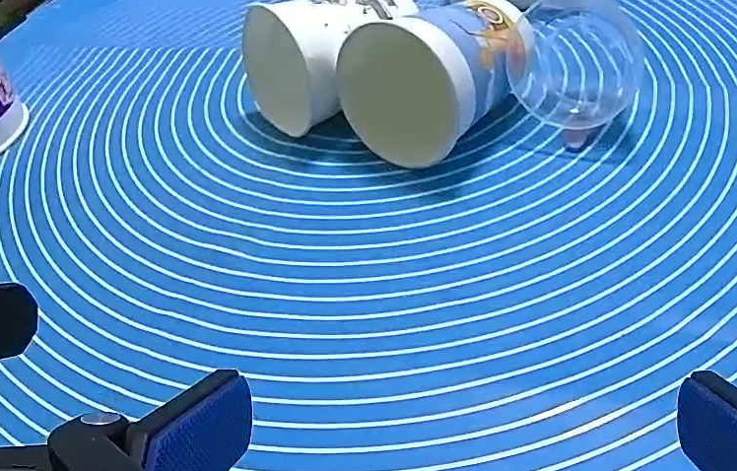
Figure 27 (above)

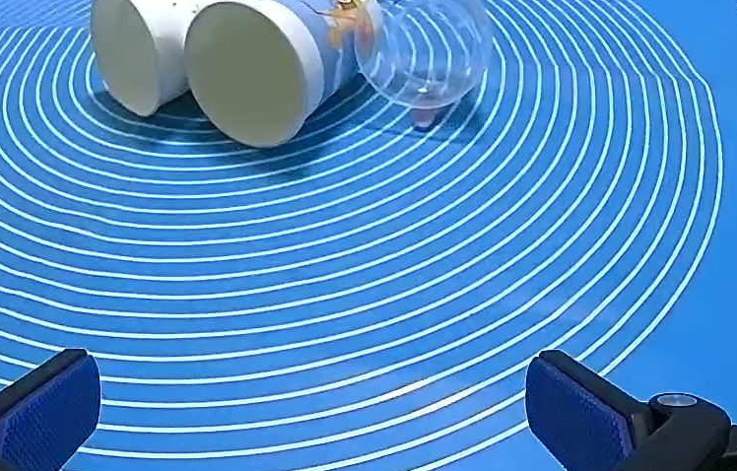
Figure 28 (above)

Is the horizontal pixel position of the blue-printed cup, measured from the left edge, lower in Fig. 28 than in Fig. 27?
yes

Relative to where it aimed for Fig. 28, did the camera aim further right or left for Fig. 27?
left

